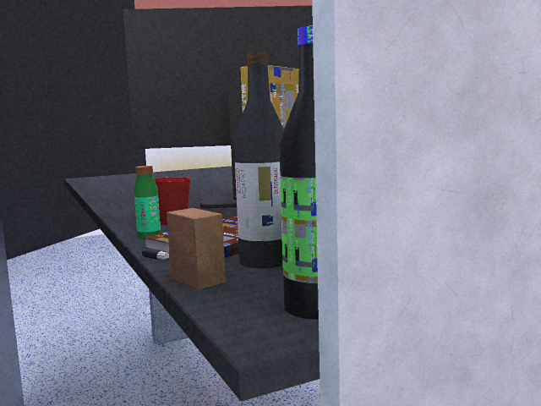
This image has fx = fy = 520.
What's the camera's distance to the plug at column 155, row 254?
A: 80.2 cm
B: 47.4 cm
=> A
Find the distance between point column 148, row 176 and the camera.
A: 150.5 cm
B: 92.9 cm
C: 243.8 cm
=> B
What distance is the cup at column 172, row 195 from the camera at?
A: 104.7 cm
B: 57.6 cm
=> A
